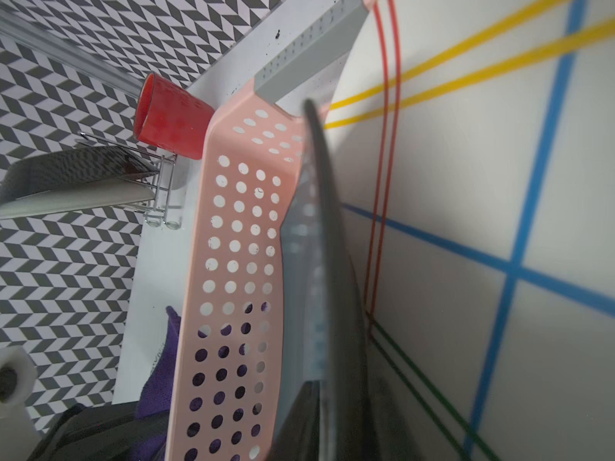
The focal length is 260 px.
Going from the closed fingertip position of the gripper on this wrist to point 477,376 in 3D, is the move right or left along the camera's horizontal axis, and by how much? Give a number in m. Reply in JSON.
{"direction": "right", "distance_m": 0.042}

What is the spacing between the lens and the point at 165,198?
1.589 ft

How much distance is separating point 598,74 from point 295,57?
0.11 metres

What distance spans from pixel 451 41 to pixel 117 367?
0.83 meters

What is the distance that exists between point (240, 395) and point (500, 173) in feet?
0.58

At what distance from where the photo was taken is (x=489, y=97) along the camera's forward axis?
6.3 centimetres

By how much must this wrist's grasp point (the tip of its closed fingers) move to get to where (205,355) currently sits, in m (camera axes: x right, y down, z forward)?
(-0.069, 0.019, 0.068)

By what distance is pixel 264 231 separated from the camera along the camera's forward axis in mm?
185

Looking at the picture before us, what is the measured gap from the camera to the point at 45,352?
55.4 centimetres

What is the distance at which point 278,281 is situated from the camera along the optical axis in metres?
0.19

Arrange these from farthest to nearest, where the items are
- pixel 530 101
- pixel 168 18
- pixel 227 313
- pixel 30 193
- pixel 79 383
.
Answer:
1. pixel 79 383
2. pixel 168 18
3. pixel 30 193
4. pixel 227 313
5. pixel 530 101

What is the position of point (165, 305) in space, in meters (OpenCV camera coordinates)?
(-0.238, 0.120, 0.445)

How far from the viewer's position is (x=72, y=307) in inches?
22.89

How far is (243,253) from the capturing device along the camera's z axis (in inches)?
7.00

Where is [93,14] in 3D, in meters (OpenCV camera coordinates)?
(-0.345, -0.324, 0.447)

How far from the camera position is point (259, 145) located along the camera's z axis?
177 mm

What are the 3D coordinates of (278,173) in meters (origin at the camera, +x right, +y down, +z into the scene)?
(-0.020, -0.038, 0.191)

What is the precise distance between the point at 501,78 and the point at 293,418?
0.305 ft

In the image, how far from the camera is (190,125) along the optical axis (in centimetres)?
39.0

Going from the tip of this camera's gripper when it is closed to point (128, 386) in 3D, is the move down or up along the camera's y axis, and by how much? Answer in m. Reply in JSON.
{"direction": "down", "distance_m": 0.233}

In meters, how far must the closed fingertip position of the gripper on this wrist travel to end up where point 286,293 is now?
0.09

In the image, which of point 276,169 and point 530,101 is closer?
point 530,101

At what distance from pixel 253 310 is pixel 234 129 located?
11.4 centimetres

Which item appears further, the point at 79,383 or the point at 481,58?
the point at 79,383

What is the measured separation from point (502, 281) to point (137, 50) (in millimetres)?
651

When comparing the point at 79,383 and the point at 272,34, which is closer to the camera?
the point at 272,34

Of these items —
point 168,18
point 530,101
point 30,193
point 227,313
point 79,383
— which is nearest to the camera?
point 530,101
